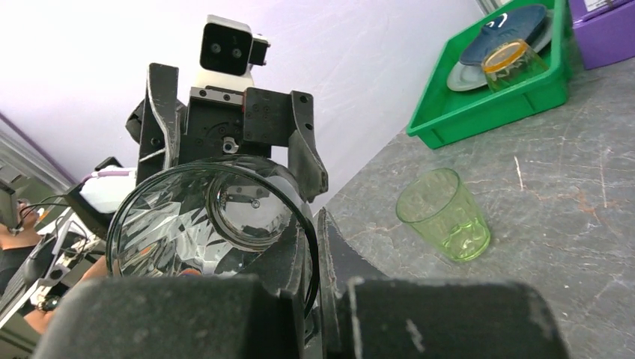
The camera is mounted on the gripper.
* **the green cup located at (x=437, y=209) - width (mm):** 70
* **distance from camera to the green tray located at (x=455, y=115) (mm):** 514
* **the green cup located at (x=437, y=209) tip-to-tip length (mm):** 113
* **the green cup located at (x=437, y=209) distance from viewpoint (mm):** 368
